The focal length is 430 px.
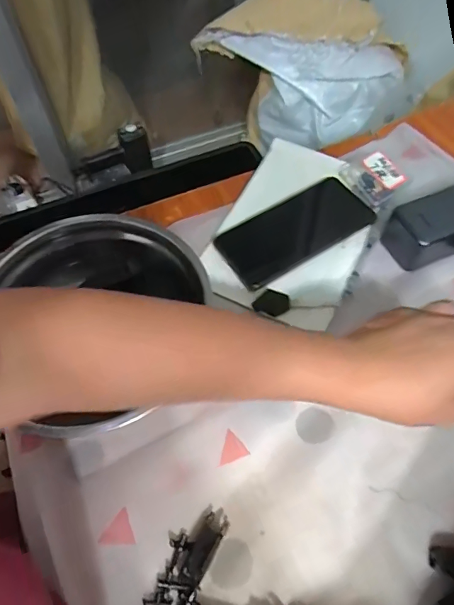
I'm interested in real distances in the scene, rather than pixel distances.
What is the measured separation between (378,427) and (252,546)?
0.454 feet

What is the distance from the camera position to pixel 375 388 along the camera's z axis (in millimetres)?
260

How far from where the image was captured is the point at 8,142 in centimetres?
134.7

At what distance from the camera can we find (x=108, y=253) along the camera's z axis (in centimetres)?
42.0

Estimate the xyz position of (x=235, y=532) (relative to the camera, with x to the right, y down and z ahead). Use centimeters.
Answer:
(0.6, 17.6, 33.1)

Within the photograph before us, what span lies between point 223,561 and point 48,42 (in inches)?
43.90

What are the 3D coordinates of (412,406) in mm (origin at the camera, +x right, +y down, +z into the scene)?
(114, 64, 266)

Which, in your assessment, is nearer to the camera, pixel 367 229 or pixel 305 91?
pixel 367 229

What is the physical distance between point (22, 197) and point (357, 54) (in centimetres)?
92.3

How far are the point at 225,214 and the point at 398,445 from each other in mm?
288

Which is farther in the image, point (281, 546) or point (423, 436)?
point (423, 436)

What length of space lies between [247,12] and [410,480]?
96.9 centimetres

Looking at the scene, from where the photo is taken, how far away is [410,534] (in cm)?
32.9

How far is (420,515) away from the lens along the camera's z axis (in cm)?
33.4

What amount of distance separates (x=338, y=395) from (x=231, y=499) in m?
0.142

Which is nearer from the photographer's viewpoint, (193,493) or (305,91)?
(193,493)

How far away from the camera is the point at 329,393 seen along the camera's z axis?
25.9 cm

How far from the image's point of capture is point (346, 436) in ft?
1.182

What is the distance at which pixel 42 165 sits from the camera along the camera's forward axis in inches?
56.64

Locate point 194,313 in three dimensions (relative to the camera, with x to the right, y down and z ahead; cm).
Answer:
(-2.0, 0.7, 26.4)

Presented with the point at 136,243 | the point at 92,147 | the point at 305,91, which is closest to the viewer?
the point at 136,243

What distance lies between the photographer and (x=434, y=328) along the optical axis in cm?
27.4

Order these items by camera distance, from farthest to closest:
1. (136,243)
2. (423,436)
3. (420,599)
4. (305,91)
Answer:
(305,91)
(136,243)
(423,436)
(420,599)
